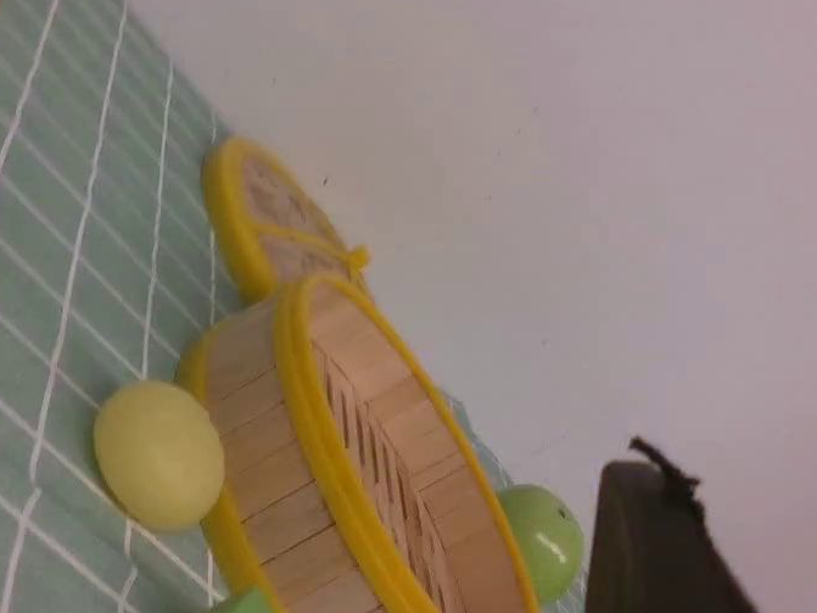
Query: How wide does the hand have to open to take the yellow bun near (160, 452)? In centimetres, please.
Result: Probably around 4.5 centimetres.
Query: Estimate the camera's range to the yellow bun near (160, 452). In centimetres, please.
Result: Estimated at 38.4 centimetres.
